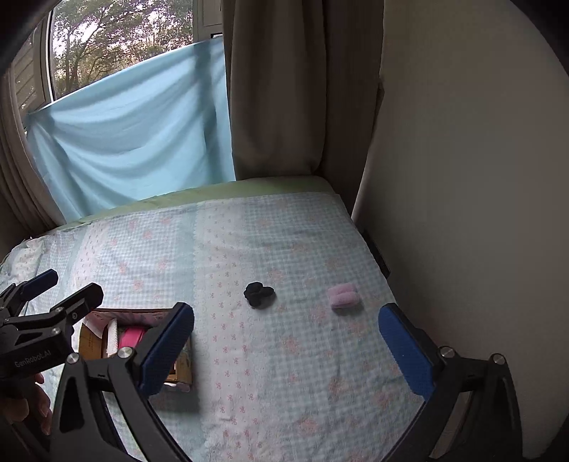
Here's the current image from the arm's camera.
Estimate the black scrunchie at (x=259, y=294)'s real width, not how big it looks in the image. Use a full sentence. The width across the black scrunchie at (x=259, y=294) works out to 0.060 m.
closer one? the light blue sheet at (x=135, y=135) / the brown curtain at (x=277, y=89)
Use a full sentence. Comparing how far the light blue sheet at (x=135, y=135) and the brown curtain at (x=277, y=89) are from the camera, the nearer is the brown curtain.
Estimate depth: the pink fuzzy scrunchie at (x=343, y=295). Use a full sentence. The pink fuzzy scrunchie at (x=343, y=295) has a depth from the camera of 0.515 m.
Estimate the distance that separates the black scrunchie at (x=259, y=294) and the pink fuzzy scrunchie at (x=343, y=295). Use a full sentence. Measured in 3D, the distance from the black scrunchie at (x=259, y=294) to the pink fuzzy scrunchie at (x=343, y=295) is 0.209 m.
